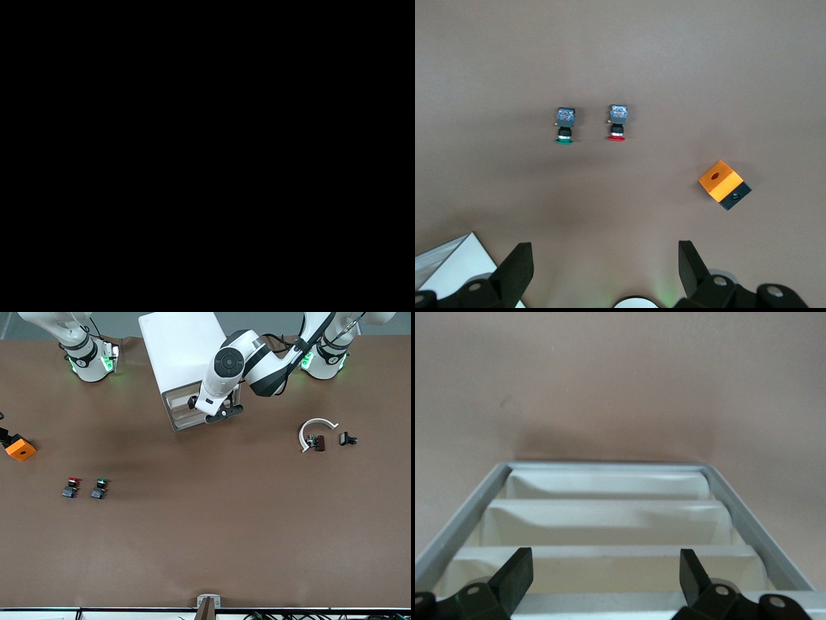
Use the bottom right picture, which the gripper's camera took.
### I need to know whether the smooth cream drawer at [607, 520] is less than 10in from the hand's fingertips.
yes

